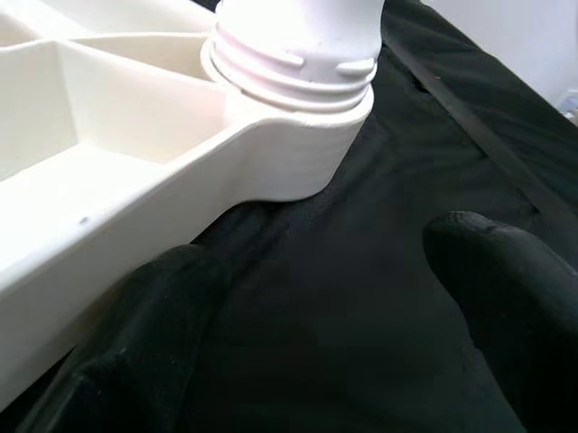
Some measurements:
I need the actual distance from the spot at pixel x=223, y=226 to the spot at pixel x=458, y=242, not the on-screen one.
[A] 0.6 inches
[B] 2.9 inches
[C] 1.3 inches
=> B
Would you say the spot at pixel x=339, y=227 or the corner socket @ x=298, y=144 is farther from the camera?
[A] the corner socket @ x=298, y=144
[B] the spot at pixel x=339, y=227
=> B
Is the spot at pixel x=223, y=226 less than 2.1 inches out from the lens?
[A] No
[B] Yes
=> A
What's the camera depth reading for the spot at pixel x=114, y=327?
[A] 2.4 inches
[B] 8.0 inches
[C] 1.3 inches
[D] 4.4 inches
=> A
how far between the corner socket @ x=298, y=144 and the spot at pixel x=114, y=327
[A] 2.9 inches
[B] 4.0 inches
=> A
Which one is more in the foreground, the spot at pixel x=305, y=126 or the spot at pixel x=458, y=242?
[A] the spot at pixel x=305, y=126
[B] the spot at pixel x=458, y=242
=> B
